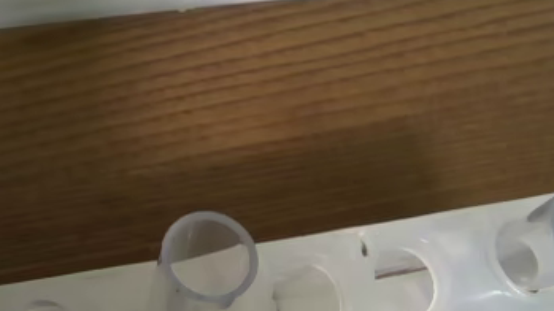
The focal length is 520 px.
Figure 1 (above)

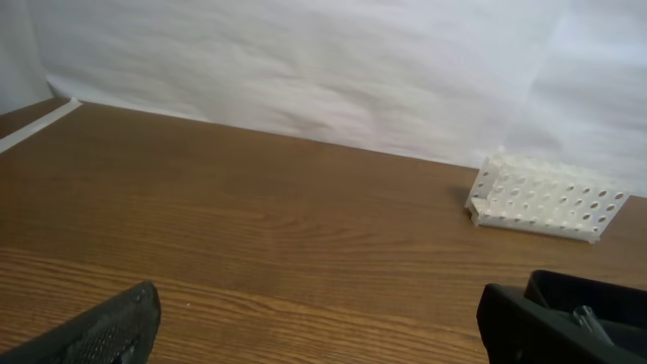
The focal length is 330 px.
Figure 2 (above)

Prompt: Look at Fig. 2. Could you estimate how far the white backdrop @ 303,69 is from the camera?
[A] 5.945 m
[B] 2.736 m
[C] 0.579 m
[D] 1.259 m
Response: C

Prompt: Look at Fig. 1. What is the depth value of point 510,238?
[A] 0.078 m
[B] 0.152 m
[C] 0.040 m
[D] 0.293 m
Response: B

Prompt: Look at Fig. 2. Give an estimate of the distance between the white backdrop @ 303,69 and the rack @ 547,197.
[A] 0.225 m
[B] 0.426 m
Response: B

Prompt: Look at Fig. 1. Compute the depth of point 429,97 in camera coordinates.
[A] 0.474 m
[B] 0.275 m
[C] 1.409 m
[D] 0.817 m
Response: B

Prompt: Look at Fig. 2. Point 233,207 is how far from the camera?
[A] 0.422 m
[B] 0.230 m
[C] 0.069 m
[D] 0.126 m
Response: A

